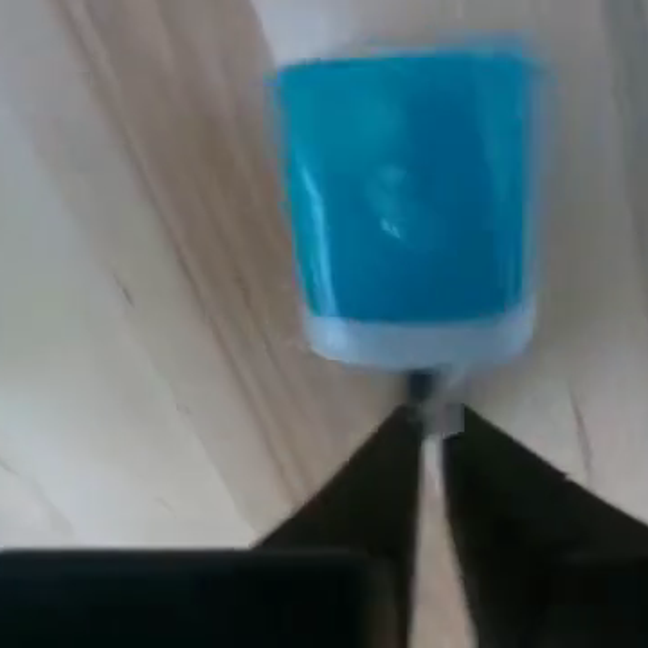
Shift the hand to face the blue charger block: how much over and up or down? Measure in centimeters.
Left 0.7 cm, up 4.5 cm.
